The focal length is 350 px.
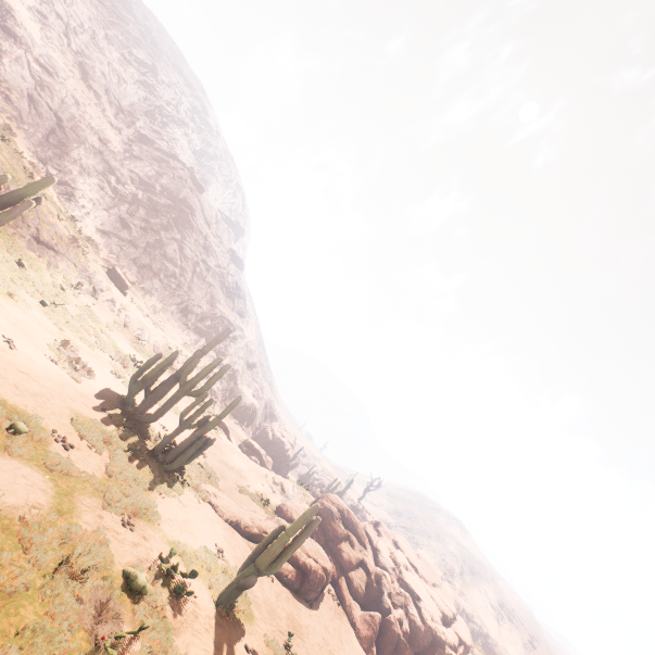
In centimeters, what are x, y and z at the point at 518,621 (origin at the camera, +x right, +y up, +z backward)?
(3385, -5216, -6102)

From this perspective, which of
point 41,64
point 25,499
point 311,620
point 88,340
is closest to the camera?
point 25,499

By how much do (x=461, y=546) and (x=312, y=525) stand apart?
3027 inches

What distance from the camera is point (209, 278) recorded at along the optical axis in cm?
5165

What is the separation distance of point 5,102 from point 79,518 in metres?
41.4

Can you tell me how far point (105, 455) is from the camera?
10576mm

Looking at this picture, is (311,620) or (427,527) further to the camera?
(427,527)

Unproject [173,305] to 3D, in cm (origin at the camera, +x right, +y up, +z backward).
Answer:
(-1912, 271, -4336)

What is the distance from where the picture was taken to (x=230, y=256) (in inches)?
2488

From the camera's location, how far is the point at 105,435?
449 inches

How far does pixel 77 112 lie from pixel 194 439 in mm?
47236

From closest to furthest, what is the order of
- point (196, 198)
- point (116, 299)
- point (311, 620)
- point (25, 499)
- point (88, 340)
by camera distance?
point (25, 499)
point (311, 620)
point (88, 340)
point (116, 299)
point (196, 198)

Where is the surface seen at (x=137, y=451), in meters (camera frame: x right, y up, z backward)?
(-6.63, -4.31, -12.22)

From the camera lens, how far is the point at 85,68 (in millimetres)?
49040

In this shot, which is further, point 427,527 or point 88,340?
point 427,527

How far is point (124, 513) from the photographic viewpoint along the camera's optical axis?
8854mm

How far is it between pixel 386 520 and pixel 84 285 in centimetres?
6495

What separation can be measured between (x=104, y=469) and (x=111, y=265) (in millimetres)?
31812

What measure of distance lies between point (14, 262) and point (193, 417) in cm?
1244

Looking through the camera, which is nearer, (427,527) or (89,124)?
(89,124)

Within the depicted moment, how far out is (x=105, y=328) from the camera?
23.1 meters

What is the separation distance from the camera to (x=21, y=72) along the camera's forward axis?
115 feet

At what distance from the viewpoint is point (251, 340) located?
55.9m
